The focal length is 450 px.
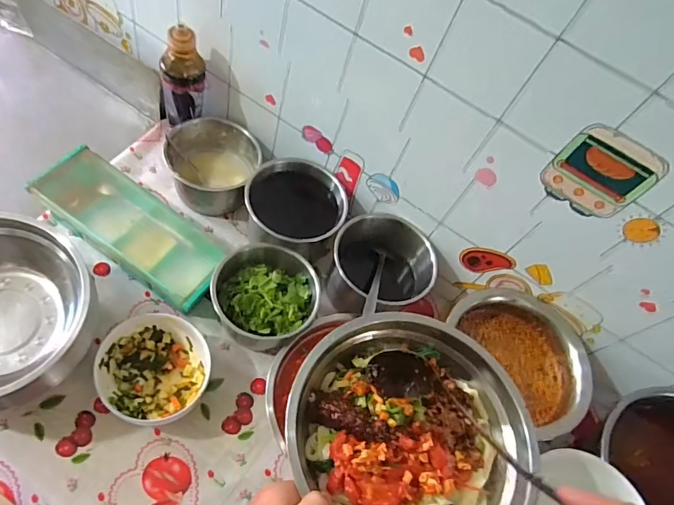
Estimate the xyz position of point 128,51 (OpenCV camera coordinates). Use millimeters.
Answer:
(-380, -358, 834)

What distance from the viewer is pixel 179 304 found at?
618 millimetres

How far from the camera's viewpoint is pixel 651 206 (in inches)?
21.43

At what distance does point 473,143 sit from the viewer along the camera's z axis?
0.603 m

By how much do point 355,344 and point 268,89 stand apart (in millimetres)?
438

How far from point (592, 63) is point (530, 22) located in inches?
2.78

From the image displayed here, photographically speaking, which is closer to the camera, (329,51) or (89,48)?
(329,51)

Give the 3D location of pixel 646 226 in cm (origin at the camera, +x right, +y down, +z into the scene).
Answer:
(34.2, -2.4, 55.8)

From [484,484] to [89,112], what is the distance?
0.902 metres

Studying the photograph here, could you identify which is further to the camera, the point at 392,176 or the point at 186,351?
the point at 392,176

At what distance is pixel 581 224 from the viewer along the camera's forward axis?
0.597 metres

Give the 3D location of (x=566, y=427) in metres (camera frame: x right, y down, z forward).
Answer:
(0.305, 0.239, 0.625)

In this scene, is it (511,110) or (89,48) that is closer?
(511,110)

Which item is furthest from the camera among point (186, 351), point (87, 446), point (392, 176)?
point (392, 176)

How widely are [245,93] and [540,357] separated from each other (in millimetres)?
614

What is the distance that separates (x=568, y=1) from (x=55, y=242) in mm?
597

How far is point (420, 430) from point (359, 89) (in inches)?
17.39

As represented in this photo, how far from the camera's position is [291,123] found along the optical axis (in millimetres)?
737

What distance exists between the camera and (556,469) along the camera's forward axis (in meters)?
0.539

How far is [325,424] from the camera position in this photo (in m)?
0.429

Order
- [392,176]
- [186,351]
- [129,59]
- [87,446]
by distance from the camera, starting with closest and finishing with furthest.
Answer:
[87,446], [186,351], [392,176], [129,59]

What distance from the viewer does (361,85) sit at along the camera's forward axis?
2.086ft

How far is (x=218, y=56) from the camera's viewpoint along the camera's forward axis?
73.2 centimetres
